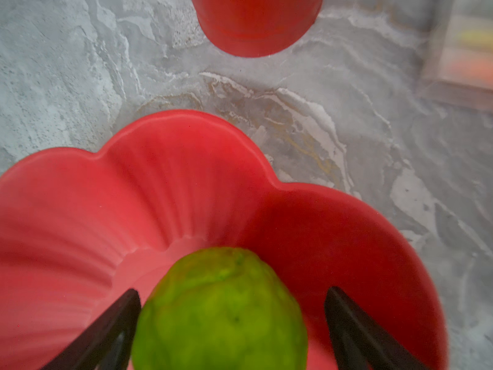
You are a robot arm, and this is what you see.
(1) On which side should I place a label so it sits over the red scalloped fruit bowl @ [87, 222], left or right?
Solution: Left.
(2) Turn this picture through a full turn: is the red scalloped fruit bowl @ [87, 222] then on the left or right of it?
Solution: Left.
